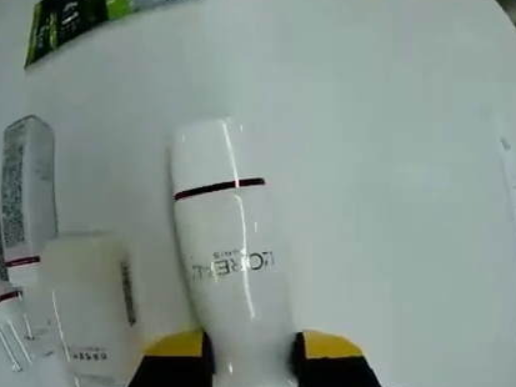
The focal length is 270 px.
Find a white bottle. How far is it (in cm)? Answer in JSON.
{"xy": [228, 247], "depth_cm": 10.5}
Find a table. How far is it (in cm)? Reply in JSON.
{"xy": [390, 97], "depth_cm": 15.9}
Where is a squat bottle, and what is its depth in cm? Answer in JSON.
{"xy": [93, 303], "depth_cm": 8.8}
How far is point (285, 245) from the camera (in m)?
0.14
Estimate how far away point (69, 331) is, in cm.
8.2
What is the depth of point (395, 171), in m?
0.15
